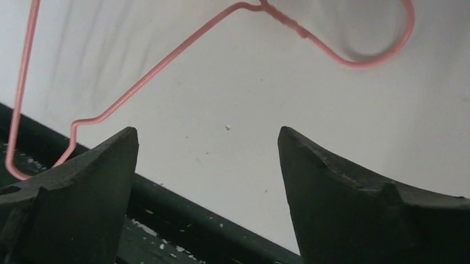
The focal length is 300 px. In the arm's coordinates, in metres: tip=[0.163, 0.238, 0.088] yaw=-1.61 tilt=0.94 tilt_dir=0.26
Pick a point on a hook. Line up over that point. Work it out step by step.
Hook: at (389, 56)
Where the gripper would land: (250, 120)
Gap right in the image ≈ 0.093 m
Gap up in the image ≈ 0.045 m
Image right, in the arm's axes = (cos(yaw), sin(yaw)) = (cos(-1.61), sin(-1.61)) = (-0.039, -0.999)
Image up, in the arm's axes = (-sin(yaw), cos(yaw)) = (0.999, -0.039)
Move = gap right × image right + gap up × image up = 0.093 × (-0.039, -0.999) + 0.045 × (0.999, -0.039) = (0.041, -0.095) m
Goal = tip + move = (0.163, 0.238) + (0.041, -0.095) = (0.204, 0.143) m
Distance to move = √(0.041² + (-0.095)²) = 0.103 m
Lined up to begin with (within 0.02 m)? 0.103 ≥ 0.02, so no
